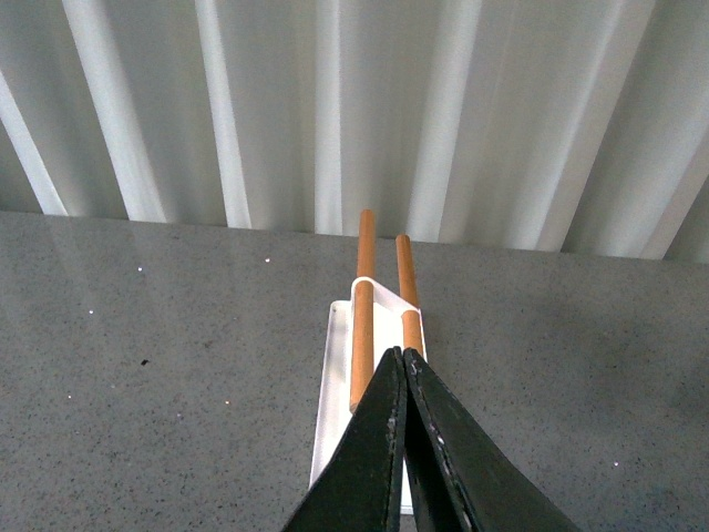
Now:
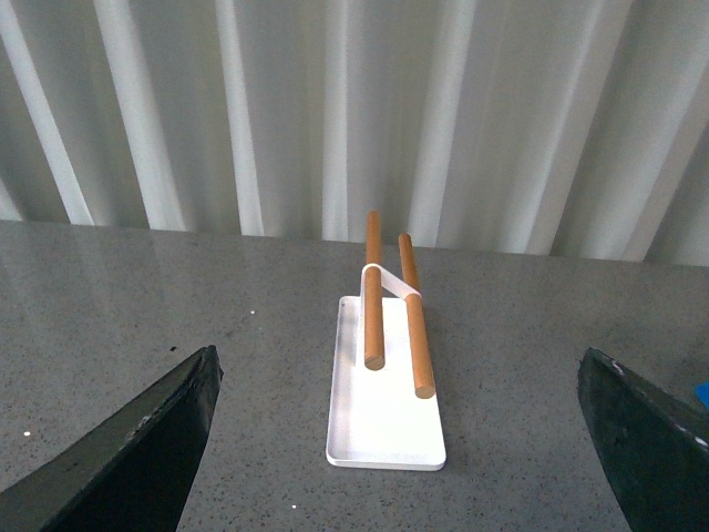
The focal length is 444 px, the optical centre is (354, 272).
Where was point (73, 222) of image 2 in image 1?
[45, 211]
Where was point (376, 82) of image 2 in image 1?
[373, 60]
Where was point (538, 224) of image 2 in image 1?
[550, 219]
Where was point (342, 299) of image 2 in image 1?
[334, 304]
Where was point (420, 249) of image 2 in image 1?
[421, 245]
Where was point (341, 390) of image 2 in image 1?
[329, 414]
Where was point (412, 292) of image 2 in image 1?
[410, 308]
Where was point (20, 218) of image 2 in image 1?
out of view
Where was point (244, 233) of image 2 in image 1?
[230, 225]
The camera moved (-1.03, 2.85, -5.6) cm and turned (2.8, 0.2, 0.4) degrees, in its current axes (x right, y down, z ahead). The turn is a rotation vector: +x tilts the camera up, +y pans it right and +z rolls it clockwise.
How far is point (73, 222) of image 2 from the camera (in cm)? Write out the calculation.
Match in image 1: (45, 211)
Lens distortion: small
Corrected for the turn = (45, 211) rotated by (-2.8, -0.2, -0.4) degrees = (44, 235)
Shift in x = 44 - 73 = -29 px
Pixels from centre = 44 - 354 = -310 px
Depth = (focal length × move right - pixels from centre × move ahead) / shift = (444 × (-1.03) - (-310) × (-5.6)) / (-29) = (-457.32 - 1736) / (-29) = -2193.32 / (-29) = 75.6 cm
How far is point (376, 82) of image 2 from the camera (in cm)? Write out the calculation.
Match in image 1: (373, 60)
Lens distortion: small
Corrected for the turn = (373, 60) rotated by (-2.8, -0.2, -0.4) degrees = (370, 86)
Shift in x = 370 - 376 = -6 px, too small to triangulate
Depth ≈ 60.1 cm
